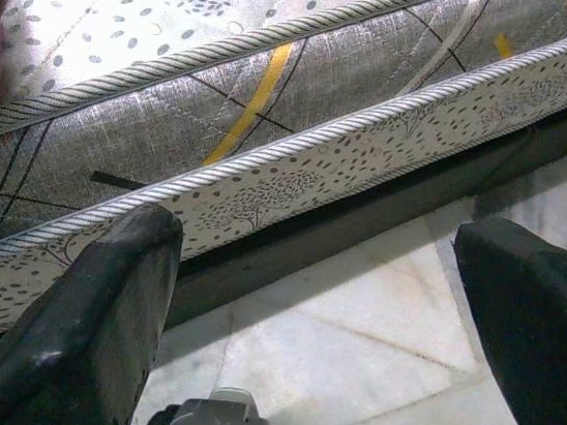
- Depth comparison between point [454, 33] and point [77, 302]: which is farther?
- point [454, 33]
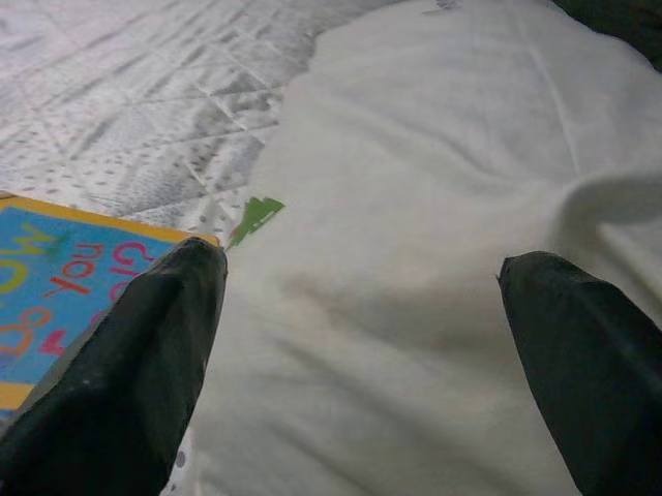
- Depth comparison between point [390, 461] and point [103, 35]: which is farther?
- point [103, 35]
